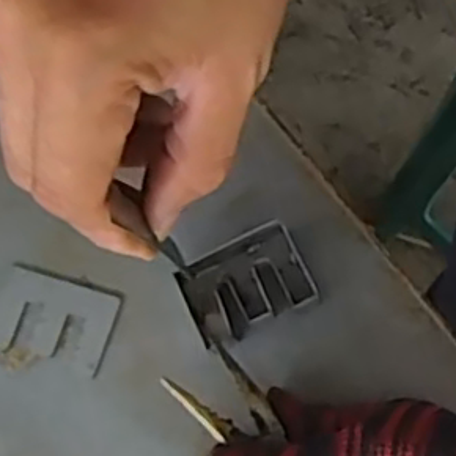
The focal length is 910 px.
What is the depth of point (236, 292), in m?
0.412
